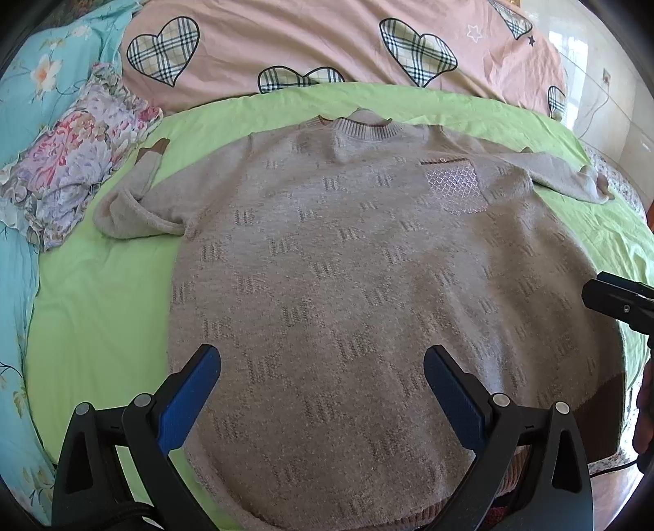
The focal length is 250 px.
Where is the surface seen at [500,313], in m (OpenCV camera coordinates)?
(0.158, 0.035, 0.180)

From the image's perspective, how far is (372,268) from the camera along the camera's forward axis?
212mm

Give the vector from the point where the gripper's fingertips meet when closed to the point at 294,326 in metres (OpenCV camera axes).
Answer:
(-0.020, 0.003, 0.050)

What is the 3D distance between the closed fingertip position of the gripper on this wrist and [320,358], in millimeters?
41

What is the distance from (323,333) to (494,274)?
6.95 inches

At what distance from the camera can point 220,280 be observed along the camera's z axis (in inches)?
8.00

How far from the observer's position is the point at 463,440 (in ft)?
0.208

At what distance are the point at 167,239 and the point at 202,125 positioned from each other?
0.302m

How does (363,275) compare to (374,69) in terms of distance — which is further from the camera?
(374,69)

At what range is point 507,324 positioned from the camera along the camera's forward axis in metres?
0.173

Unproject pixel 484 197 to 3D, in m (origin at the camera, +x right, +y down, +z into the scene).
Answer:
(0.216, -0.102, 0.274)

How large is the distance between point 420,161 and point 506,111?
497 mm

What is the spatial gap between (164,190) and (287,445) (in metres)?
0.359

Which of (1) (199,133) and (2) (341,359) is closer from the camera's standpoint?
(2) (341,359)

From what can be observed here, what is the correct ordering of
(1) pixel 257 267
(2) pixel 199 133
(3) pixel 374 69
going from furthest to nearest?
1. (3) pixel 374 69
2. (2) pixel 199 133
3. (1) pixel 257 267

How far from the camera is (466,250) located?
0.736 ft

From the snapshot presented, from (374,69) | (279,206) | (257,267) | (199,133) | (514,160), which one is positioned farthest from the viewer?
(374,69)

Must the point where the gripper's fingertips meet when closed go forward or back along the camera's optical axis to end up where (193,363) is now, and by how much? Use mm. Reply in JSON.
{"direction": "back", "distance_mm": 43}

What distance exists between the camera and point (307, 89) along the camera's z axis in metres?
0.444

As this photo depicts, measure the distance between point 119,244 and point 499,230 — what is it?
1.558 feet

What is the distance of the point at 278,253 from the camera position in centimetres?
22.3

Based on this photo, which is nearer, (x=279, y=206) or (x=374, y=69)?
(x=279, y=206)

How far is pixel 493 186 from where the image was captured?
10.87 inches

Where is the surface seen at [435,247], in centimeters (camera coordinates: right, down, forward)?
(11.1, -2.6, 22.9)

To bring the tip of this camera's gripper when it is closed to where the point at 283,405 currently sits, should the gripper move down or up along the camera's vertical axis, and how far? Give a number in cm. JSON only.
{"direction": "down", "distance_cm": 5.0}

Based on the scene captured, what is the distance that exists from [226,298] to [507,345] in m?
0.237

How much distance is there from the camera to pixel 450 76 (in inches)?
16.86
